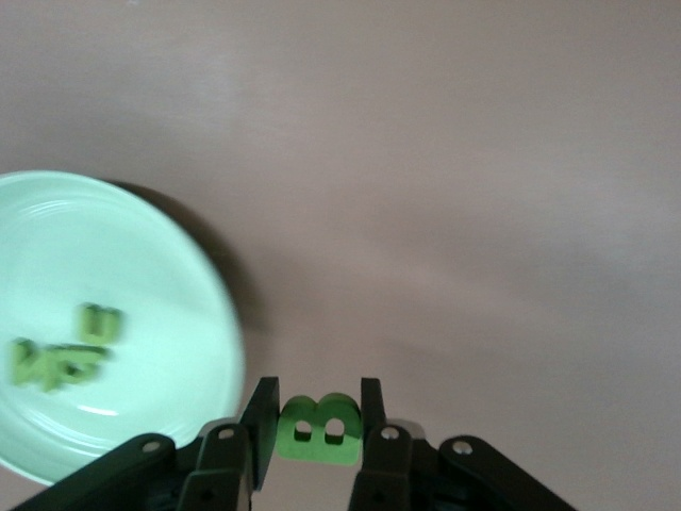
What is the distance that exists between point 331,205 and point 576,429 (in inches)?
8.23

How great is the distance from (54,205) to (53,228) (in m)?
0.016

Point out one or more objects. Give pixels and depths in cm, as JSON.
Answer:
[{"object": "green letters", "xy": [63, 352], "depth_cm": 26.1}]

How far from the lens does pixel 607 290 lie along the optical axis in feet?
0.784

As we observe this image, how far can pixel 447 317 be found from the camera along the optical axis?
249mm

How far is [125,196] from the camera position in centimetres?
22.1

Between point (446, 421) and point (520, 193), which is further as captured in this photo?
point (446, 421)

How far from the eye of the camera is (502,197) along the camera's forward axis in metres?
0.232

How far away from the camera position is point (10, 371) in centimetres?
27.0

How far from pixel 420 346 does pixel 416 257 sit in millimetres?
56

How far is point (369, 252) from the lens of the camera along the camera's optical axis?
24.3 cm

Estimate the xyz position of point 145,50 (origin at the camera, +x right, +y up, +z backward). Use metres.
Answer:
(-0.110, 0.116, -0.227)

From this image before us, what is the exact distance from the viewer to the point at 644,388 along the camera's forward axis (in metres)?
0.251

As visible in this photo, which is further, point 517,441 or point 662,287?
point 517,441

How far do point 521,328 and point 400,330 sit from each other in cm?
7.3

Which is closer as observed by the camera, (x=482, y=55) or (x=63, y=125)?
(x=482, y=55)

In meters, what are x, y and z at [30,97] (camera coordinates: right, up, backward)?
(-0.181, 0.094, -0.237)

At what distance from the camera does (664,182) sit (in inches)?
8.82
